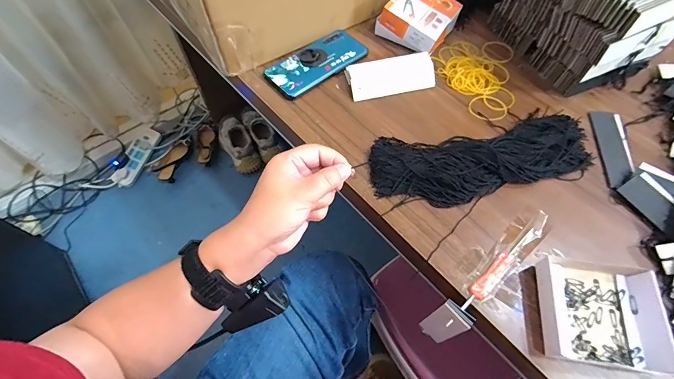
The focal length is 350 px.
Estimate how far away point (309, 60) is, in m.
0.530
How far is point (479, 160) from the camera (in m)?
0.429
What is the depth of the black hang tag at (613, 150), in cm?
46.2
